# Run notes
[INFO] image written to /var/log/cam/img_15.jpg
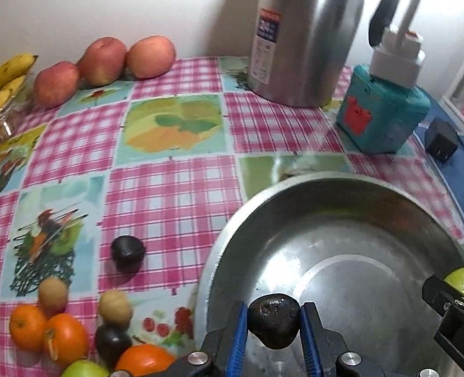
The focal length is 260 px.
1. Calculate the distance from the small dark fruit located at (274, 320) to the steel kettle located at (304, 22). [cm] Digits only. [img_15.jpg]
28.8
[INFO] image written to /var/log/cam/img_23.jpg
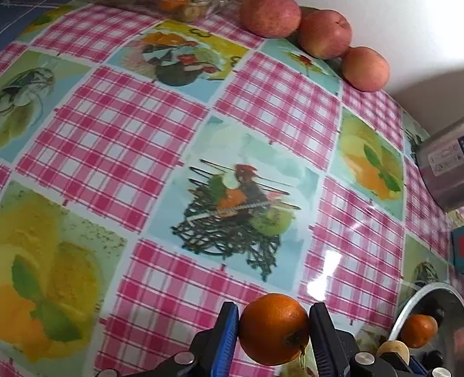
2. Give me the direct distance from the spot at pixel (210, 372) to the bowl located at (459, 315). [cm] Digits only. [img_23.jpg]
33.9
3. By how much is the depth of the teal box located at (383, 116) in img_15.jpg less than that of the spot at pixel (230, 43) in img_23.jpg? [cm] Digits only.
5.3
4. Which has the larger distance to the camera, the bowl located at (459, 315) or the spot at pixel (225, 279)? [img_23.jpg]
bowl located at (459, 315)
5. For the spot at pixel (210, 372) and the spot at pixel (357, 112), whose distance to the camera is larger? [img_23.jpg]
spot at pixel (357, 112)
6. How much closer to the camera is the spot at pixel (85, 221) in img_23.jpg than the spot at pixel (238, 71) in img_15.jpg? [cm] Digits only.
22.3
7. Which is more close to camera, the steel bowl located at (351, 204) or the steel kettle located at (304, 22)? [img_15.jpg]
steel bowl
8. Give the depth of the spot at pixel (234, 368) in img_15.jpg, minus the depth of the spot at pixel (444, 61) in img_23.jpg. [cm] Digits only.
-21.3
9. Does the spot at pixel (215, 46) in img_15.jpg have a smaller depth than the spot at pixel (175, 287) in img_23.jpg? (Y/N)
N
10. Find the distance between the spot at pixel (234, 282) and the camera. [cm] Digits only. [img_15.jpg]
16.0
